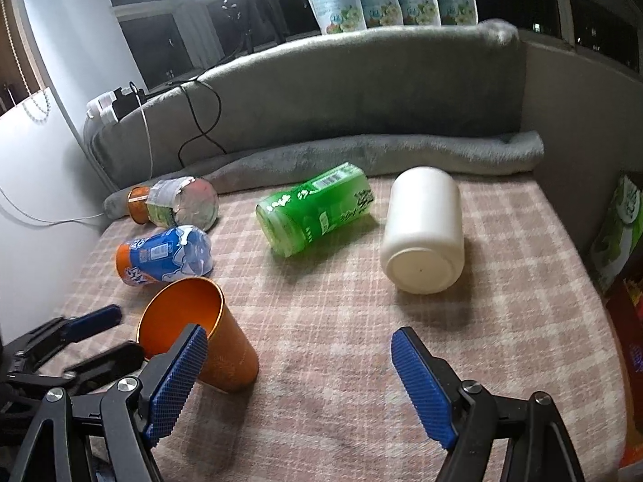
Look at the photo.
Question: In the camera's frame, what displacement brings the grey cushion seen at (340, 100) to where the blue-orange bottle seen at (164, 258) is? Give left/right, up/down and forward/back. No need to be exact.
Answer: left by 207 mm / down by 220 mm / back by 61 mm

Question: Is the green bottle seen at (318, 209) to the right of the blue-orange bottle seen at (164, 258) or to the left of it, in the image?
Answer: right

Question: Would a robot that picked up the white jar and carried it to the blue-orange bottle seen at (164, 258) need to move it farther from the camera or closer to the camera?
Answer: farther

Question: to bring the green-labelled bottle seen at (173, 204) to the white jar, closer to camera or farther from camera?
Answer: closer

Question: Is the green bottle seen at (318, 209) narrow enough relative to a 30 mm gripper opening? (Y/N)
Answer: N

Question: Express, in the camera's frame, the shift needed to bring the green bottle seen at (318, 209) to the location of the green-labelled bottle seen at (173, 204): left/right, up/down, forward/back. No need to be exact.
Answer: left by 181 mm / up by 20 mm / forward by 59 mm

